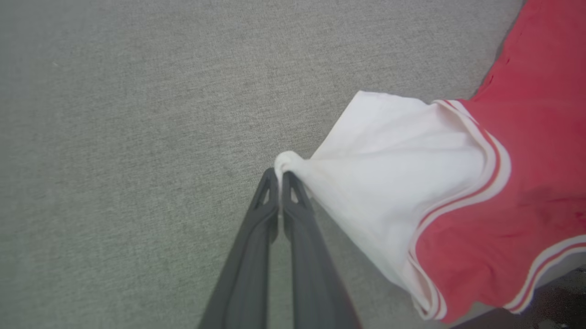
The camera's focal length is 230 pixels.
Would you say the spot at <329, 29> sits under 8 centimetres away from the camera?
[1] Yes
[2] No
[2]

If you stretched a string from the spot at <200, 259> straight to the spot at <293, 37>, how long would it be?
[1] 11.2 centimetres
[2] 26.9 centimetres
[3] 17.4 centimetres
[4] 7.3 centimetres
[3]

Report the depth value at the spot at <203, 159>.
[1] 14.5 centimetres
[2] 25.8 centimetres
[3] 45.8 centimetres
[1]

Determine whether the spot at <200, 259> is located at a distance greater than 20 centimetres from the camera.
[1] No
[2] Yes
[1]

